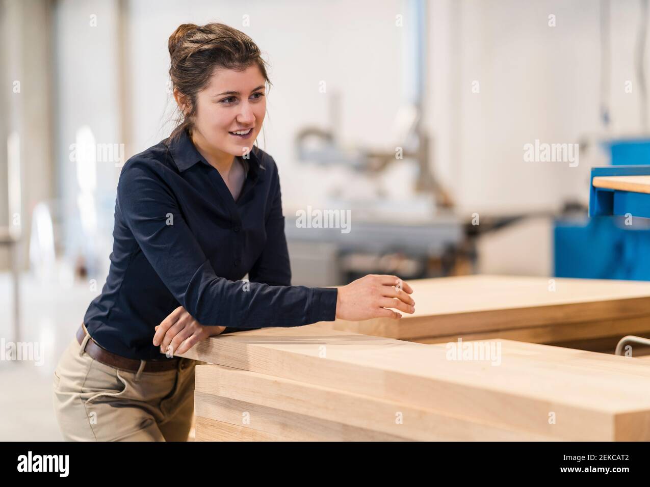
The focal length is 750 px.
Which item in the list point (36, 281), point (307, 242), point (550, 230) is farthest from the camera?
point (36, 281)

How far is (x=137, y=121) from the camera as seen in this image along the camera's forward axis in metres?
9.06

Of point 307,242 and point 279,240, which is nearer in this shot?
point 279,240

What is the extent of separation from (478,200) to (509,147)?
0.53 metres

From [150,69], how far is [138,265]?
7795 mm

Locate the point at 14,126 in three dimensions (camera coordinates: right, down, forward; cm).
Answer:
(-379, -143, 910)

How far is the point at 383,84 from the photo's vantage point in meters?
6.76

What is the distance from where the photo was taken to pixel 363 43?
685 centimetres

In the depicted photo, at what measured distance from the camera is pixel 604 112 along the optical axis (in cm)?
545

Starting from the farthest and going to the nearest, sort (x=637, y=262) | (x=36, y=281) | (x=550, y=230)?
(x=36, y=281)
(x=550, y=230)
(x=637, y=262)

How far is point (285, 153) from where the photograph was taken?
24.8 ft

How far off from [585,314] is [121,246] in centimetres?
109

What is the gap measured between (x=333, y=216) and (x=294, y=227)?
28cm

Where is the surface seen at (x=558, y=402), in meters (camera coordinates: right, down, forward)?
(0.31, 0.21, 0.98)

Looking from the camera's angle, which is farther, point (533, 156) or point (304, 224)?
point (533, 156)

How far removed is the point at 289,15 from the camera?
746 centimetres

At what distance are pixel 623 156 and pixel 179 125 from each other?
102 inches

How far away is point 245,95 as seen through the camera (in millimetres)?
1450

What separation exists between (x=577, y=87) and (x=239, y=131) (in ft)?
16.1

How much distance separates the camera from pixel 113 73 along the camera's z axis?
29.4 feet

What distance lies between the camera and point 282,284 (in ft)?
5.61

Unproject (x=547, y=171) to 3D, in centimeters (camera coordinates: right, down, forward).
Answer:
(181, -58, 606)

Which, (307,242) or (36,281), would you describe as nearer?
(307,242)
